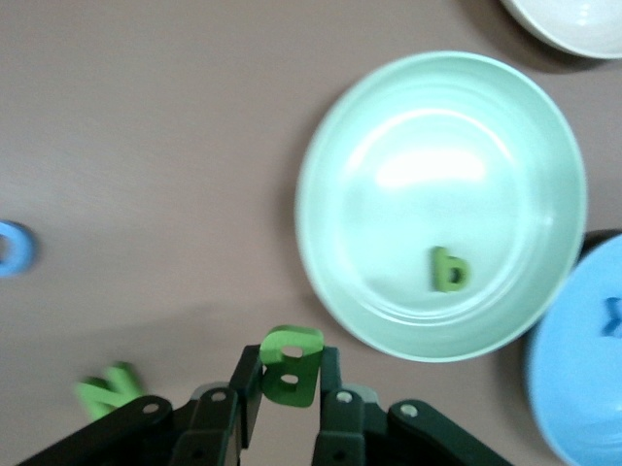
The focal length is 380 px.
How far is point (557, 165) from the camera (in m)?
0.262
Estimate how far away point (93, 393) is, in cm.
22.6
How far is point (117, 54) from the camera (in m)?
0.225
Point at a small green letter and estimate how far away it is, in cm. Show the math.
Location: (450, 271)
Edge pixels: (432, 269), (469, 269)
Size in pixels = 469 - 432 = 37 px
True size ≈ 2.6 cm
Depth = focal length × true size / size in pixels = 380 × 2.6 / 37 = 26.7 cm
